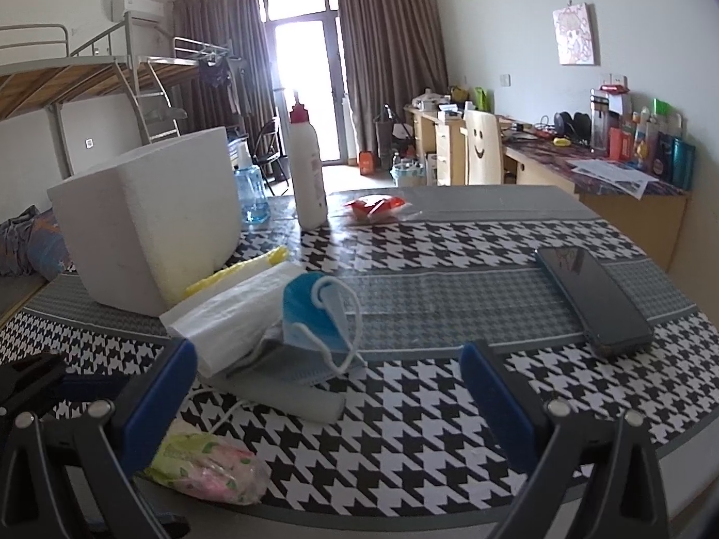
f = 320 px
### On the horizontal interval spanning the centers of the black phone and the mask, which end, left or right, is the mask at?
left

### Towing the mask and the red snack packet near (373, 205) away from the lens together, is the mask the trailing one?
yes

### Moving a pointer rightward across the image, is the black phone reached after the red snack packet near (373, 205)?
yes

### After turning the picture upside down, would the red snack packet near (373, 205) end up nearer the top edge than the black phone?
no

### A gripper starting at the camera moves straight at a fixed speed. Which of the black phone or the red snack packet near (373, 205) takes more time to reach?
the red snack packet

